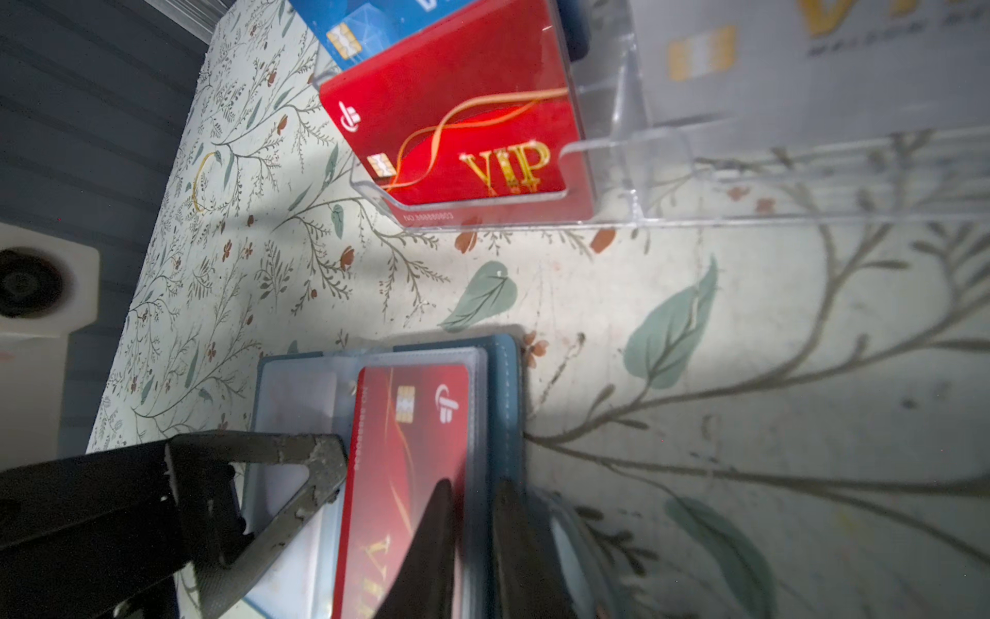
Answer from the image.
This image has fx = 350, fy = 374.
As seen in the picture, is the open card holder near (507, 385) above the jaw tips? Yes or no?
Yes.
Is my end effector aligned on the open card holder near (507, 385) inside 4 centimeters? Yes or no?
Yes.
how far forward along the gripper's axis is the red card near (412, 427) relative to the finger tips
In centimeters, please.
2.1 centimeters.
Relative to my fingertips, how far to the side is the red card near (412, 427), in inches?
Left: 0.8 inches.
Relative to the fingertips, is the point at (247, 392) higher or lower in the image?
Higher.
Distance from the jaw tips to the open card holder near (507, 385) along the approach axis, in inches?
0.8 inches.
